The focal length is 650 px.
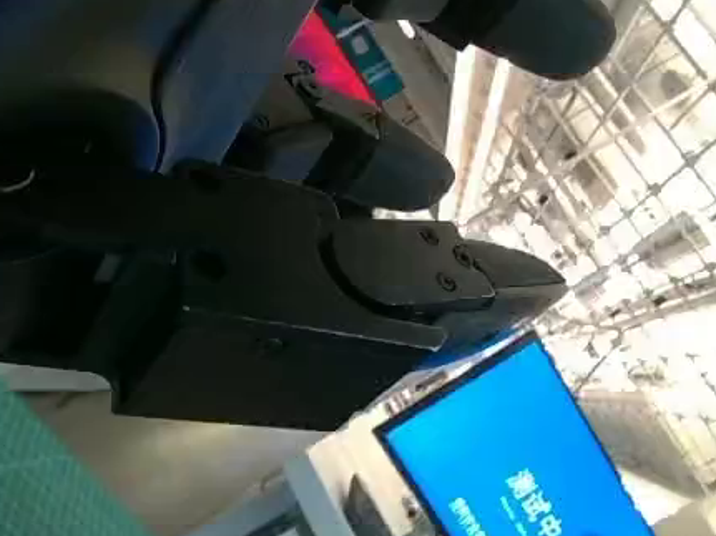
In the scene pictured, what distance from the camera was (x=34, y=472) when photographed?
1.424ft

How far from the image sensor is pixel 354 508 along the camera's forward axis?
1.074 meters

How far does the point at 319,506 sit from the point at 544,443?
401 mm

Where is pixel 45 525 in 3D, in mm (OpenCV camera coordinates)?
(-200, 164, 418)

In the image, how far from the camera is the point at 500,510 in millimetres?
1147

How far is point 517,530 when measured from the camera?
115.6cm

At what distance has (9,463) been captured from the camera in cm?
41.4

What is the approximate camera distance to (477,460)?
1.128 metres

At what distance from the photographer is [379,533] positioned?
1091 millimetres

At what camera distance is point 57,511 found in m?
0.436

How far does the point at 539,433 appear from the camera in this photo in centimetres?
113.5

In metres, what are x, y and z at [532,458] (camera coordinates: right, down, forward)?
(0.300, 0.328, 1.140)

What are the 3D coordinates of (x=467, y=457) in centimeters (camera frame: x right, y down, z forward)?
(18.6, 32.1, 112.5)

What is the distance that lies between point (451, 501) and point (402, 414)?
17.8 cm
